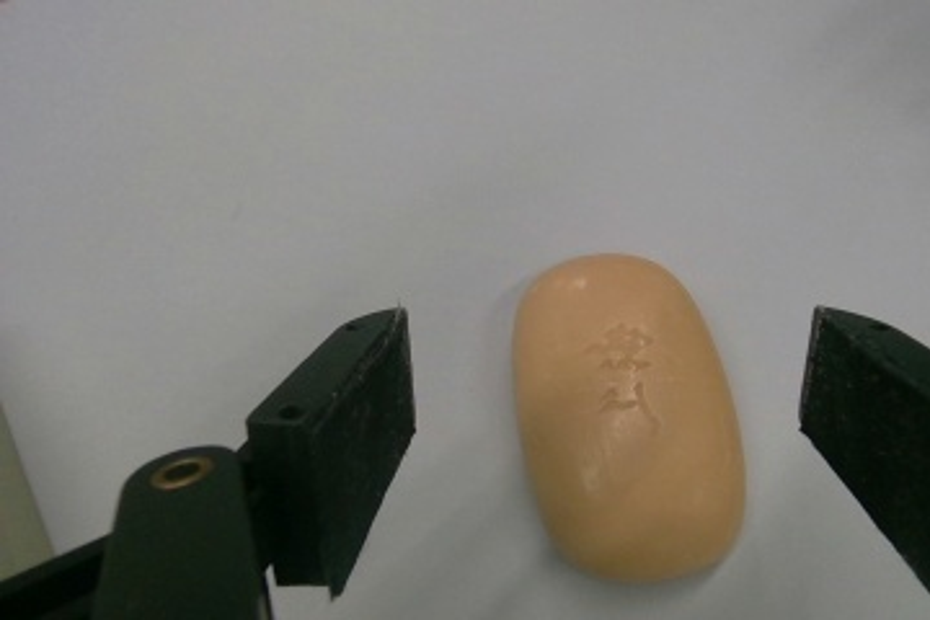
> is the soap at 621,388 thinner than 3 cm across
nope
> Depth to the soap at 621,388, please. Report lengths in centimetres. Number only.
14.4
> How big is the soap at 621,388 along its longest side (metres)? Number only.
0.089
